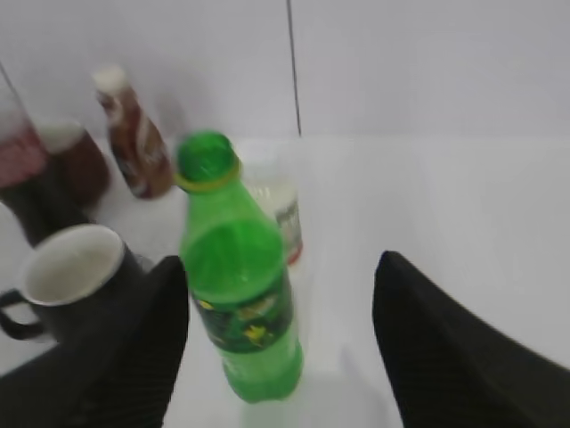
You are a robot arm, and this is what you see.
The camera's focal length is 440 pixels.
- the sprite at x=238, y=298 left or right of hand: Left.
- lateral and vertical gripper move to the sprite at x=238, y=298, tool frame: Left by 0.018m and down by 0.040m.
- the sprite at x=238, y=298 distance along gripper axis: 0.049m.
